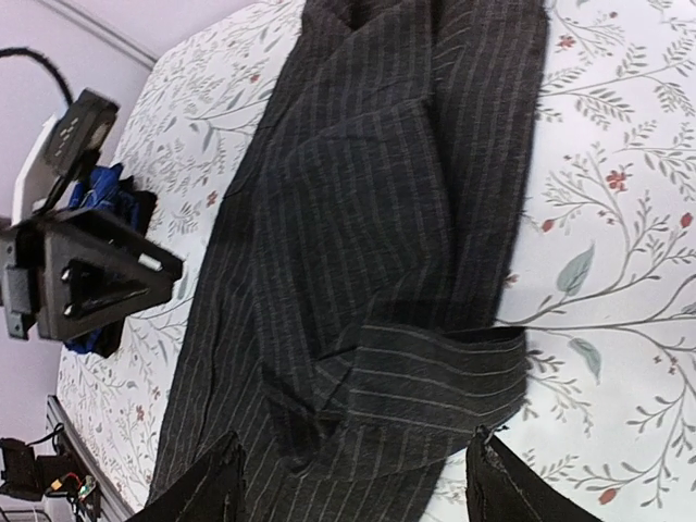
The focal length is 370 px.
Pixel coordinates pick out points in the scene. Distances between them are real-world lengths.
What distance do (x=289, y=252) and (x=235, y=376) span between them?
11.2 cm

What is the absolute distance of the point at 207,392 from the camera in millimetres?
281

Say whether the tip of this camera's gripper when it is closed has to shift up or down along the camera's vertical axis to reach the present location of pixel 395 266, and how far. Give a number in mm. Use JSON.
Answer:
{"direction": "up", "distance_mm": 48}

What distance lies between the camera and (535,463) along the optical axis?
0.515 ft

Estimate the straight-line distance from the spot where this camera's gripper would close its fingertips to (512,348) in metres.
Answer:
0.105

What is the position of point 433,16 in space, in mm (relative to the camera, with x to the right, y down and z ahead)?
(66, -191, 245)

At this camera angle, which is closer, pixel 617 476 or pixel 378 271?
pixel 617 476

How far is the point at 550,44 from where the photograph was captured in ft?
0.680

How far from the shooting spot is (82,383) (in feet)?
1.469

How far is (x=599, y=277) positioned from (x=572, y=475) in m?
0.105

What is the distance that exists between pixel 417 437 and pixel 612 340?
0.368ft

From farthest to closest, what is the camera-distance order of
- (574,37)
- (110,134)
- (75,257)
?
1. (110,134)
2. (574,37)
3. (75,257)

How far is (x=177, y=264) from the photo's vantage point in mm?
235

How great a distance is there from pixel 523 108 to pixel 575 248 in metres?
0.091

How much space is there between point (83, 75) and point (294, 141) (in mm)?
629

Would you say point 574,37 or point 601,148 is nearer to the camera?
point 601,148

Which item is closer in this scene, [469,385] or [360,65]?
[469,385]

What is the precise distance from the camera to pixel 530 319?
0.180m

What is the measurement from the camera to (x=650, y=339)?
14.2 centimetres

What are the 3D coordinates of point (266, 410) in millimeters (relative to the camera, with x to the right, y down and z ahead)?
(-58, 106, 241)

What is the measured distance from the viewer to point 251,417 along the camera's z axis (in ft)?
0.816

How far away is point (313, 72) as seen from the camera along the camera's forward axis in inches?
11.41

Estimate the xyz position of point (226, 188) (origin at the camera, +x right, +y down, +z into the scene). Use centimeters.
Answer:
(-11.0, -6.3, 31.7)

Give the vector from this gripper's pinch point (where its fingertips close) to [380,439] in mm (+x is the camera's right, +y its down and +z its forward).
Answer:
(14, 38, 77)

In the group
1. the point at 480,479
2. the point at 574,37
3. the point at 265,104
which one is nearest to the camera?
the point at 480,479

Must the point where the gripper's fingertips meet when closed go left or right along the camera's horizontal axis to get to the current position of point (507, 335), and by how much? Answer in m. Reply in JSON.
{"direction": "right", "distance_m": 0.074}

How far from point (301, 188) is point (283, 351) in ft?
0.356
